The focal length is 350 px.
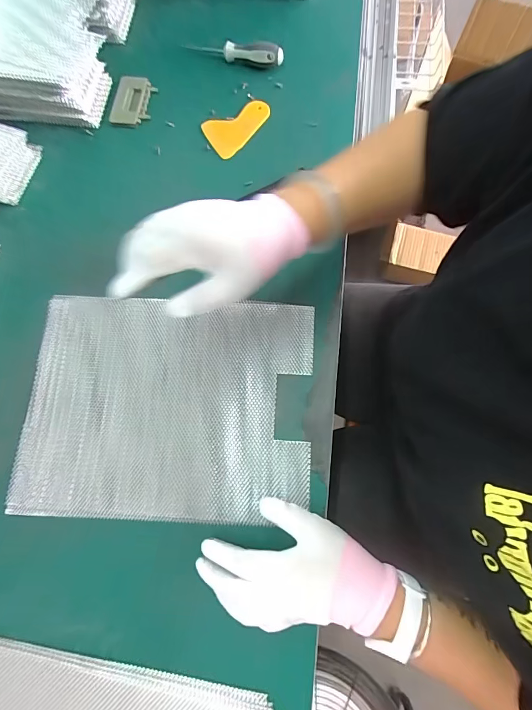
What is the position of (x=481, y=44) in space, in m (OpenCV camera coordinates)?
(0.606, -0.871, 0.997)

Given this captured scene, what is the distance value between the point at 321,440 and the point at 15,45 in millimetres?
621

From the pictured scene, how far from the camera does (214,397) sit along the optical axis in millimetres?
421

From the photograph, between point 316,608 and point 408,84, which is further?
point 408,84

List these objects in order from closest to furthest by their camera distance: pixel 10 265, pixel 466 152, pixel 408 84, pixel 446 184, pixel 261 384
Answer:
1. pixel 466 152
2. pixel 446 184
3. pixel 261 384
4. pixel 10 265
5. pixel 408 84

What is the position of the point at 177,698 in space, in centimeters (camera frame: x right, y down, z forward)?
(-8.4, 32.5, 33.6)

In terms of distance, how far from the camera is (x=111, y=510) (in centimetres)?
37.2

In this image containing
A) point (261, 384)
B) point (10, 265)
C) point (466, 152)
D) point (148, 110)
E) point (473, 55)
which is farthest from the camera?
point (473, 55)

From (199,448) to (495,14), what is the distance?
133.3 centimetres

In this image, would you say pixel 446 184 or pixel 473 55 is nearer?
pixel 446 184

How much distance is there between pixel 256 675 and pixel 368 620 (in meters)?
0.23

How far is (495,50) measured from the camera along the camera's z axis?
1.00m

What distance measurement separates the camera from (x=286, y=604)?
1.038 ft

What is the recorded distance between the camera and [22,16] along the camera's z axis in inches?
18.18

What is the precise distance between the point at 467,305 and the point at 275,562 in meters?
0.27

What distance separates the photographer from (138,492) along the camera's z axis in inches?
15.12

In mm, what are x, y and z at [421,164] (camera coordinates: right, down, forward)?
(153, -187, 349)

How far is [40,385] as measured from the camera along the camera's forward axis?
1.377 ft

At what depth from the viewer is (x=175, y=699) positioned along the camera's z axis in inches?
13.21

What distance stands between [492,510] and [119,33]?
75.5 centimetres

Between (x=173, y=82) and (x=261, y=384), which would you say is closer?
(x=261, y=384)

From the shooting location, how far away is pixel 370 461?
54.5cm

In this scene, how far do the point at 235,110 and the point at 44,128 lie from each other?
276 mm
